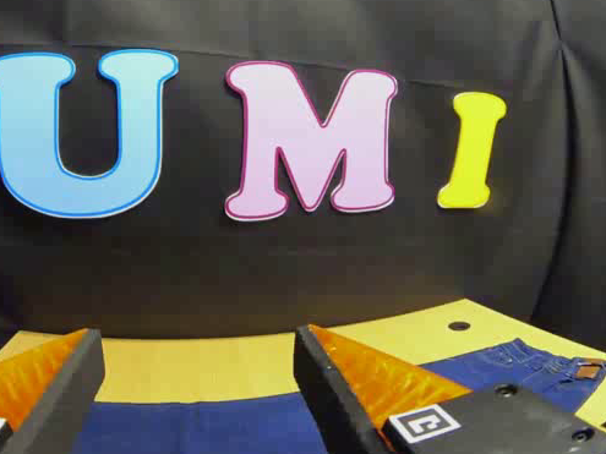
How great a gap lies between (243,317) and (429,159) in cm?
52.5

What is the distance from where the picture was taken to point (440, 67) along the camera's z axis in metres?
0.75

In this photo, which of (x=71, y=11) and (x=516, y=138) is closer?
(x=71, y=11)

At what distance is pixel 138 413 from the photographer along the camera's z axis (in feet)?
1.66

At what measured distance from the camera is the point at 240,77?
61.4 cm

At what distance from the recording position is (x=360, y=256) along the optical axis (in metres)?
0.80

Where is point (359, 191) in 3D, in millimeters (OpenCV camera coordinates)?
(110, -74, 750)

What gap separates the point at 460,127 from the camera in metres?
0.81

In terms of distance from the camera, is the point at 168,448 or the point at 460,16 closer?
the point at 168,448

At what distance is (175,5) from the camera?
534mm

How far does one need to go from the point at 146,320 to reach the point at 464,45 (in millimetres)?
946

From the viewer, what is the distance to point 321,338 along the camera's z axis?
153 millimetres

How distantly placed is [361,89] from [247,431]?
68.0 centimetres

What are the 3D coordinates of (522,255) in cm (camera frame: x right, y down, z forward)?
(63.4, 12.1, 99.9)

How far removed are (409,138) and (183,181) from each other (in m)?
0.46

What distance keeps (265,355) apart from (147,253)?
32.3cm

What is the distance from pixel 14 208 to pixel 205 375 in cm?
47.9

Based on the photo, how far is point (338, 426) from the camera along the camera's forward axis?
10.0 cm

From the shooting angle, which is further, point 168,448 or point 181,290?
point 181,290

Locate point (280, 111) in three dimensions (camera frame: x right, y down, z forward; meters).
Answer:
(-0.034, -0.225, 0.654)

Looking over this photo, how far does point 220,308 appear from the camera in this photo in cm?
74.1
